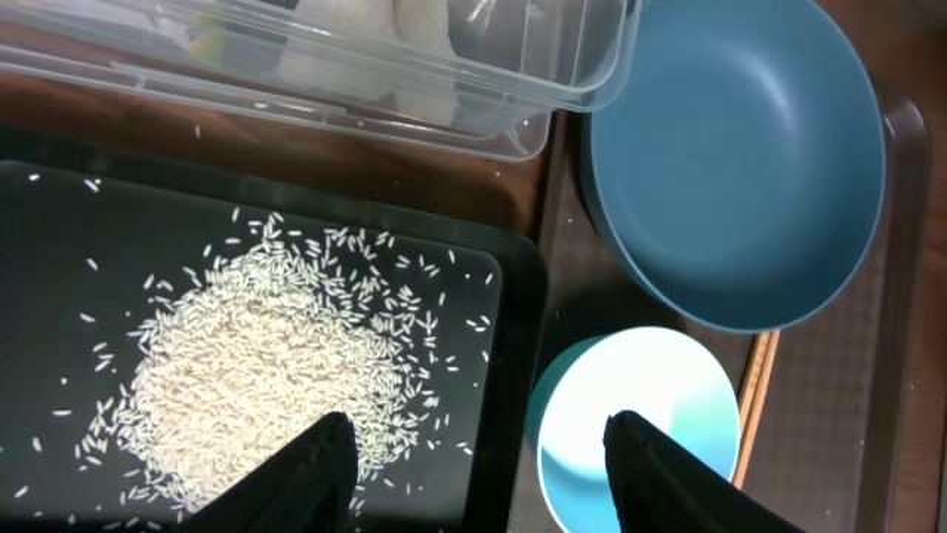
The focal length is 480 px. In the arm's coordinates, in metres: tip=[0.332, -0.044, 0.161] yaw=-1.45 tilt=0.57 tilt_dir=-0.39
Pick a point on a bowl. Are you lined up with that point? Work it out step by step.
Bowl: at (642, 369)
Where the gripper would land: (381, 339)
Gap right in the image ≈ 0.149 m
Gap up in the image ≈ -0.020 m
Image right, in the arm's axes = (cos(yaw), sin(yaw)) = (cos(-1.45), sin(-1.45)) = (0.121, -0.993)
Image up, in the arm's axes = (-sin(yaw), cos(yaw)) = (0.993, 0.121)
Move = gap right × image right + gap up × image up = 0.149 × (0.121, -0.993) + (-0.020) × (0.993, 0.121) = (-0.002, -0.150) m
Target = tip + move = (0.332, -0.044) + (-0.002, -0.150) = (0.330, -0.194) m
Distance to move = √((-0.002)² + (-0.150)²) = 0.150 m
Lined up (within 0.02 m)? 0.150 ≥ 0.02, so no
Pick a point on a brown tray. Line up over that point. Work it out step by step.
Brown tray: at (820, 475)
Where the gripper would land: (381, 339)
Gap right in the image ≈ 0.310 m
Gap up in the image ≈ -0.106 m
Image right, in the arm's axes = (cos(yaw), sin(yaw)) = (cos(-1.45), sin(-1.45)) = (0.121, -0.993)
Image up, in the arm's axes = (-sin(yaw), cos(yaw)) = (0.993, 0.121)
Move = gap right × image right + gap up × image up = 0.310 × (0.121, -0.993) + (-0.106) × (0.993, 0.121) = (-0.068, -0.321) m
Target = tip + move = (0.332, -0.044) + (-0.068, -0.321) = (0.264, -0.365) m
Distance to move = √((-0.068)² + (-0.321)²) = 0.328 m
Already lined up (within 0.02 m)? 0.328 ≥ 0.02, so no
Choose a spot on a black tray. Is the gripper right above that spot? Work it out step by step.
Black tray: at (166, 199)
Where the gripper would land: (381, 339)
Gap right in the image ≈ -0.101 m
Gap up in the image ≈ 0.069 m
Image right, in the arm's axes = (cos(yaw), sin(yaw)) = (cos(-1.45), sin(-1.45)) = (0.121, -0.993)
Image up, in the arm's axes = (-sin(yaw), cos(yaw)) = (0.993, 0.121)
Move = gap right × image right + gap up × image up = -0.101 × (0.121, -0.993) + 0.069 × (0.993, 0.121) = (0.056, 0.109) m
Target = tip + move = (0.332, -0.044) + (0.056, 0.109) = (0.388, 0.065) m
Distance to move = √(0.056² + 0.109²) = 0.123 m
Lined up (within 0.02 m)? 0.123 ≥ 0.02, so no
